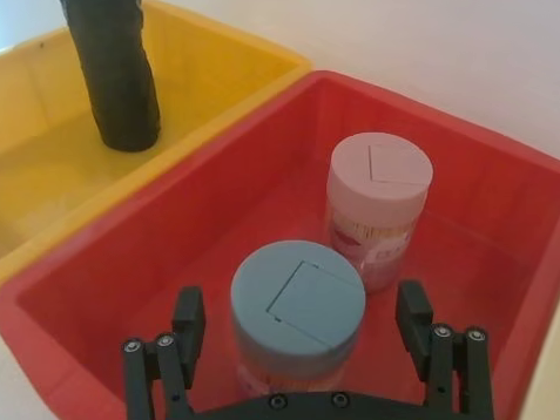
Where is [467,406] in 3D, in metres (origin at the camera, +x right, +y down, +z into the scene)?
(0.051, 0.053, 0.125)

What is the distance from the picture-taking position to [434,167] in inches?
11.26

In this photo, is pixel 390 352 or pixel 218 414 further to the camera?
pixel 390 352

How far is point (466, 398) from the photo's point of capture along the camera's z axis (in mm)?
129

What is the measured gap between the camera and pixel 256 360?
0.163m

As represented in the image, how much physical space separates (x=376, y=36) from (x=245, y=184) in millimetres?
165

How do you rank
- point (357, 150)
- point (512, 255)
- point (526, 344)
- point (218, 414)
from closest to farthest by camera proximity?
1. point (218, 414)
2. point (526, 344)
3. point (357, 150)
4. point (512, 255)

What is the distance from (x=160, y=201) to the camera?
0.224 meters

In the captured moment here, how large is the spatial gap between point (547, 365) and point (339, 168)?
0.149 meters

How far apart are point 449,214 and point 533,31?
4.96 inches

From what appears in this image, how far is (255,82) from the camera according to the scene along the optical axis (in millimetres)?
350

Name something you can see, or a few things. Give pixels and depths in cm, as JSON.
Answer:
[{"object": "red bin", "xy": [514, 204], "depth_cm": 26.5}, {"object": "blue-lidded jar", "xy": [296, 315], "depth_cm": 16.0}, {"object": "pink-lidded jar", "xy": [378, 204], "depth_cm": 20.9}]

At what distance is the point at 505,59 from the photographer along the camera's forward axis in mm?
302

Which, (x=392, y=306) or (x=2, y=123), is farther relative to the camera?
(x=2, y=123)

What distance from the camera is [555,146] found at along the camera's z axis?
1.025 ft

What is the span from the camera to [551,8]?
0.269m

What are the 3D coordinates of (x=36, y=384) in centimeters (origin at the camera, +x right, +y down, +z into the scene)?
(-8.3, 5.9, 15.8)

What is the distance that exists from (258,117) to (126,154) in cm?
12.7
